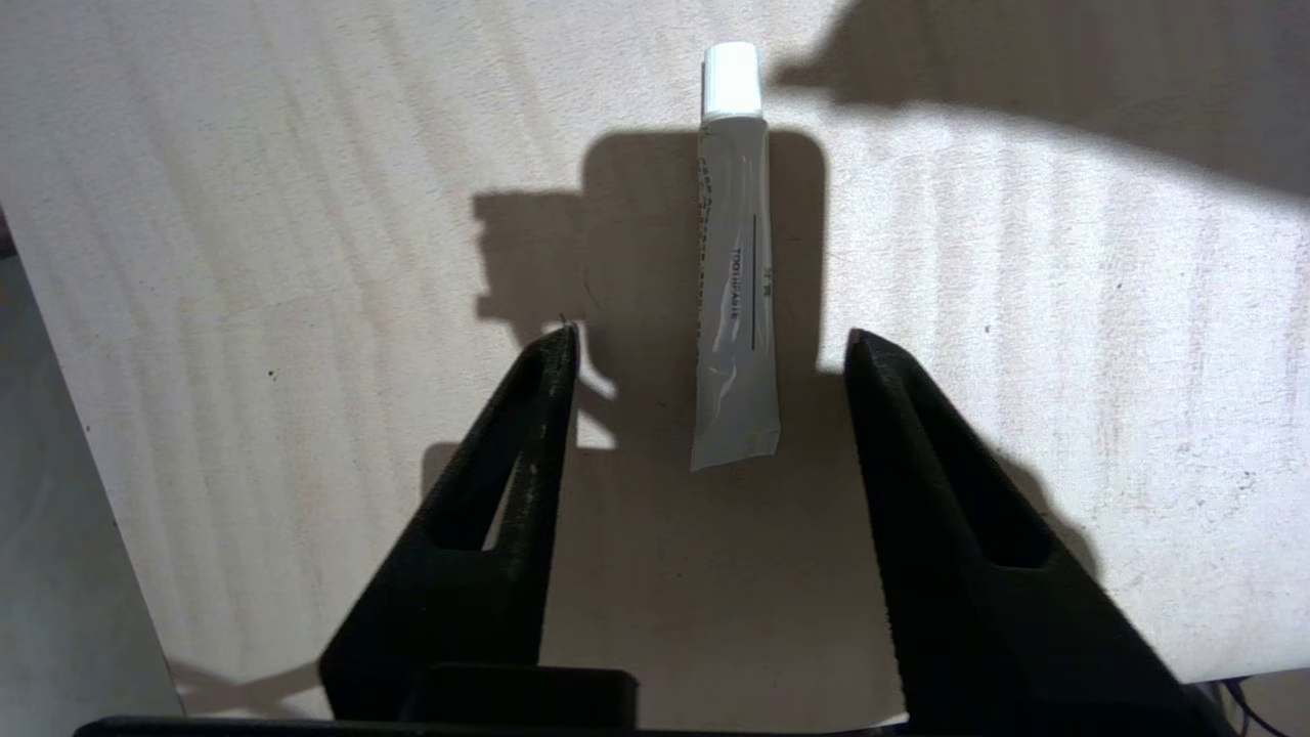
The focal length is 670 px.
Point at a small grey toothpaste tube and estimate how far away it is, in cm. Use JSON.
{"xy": [736, 277], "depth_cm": 12.1}
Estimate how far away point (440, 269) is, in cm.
13.0
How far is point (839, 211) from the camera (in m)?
0.121
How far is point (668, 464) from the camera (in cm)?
13.3
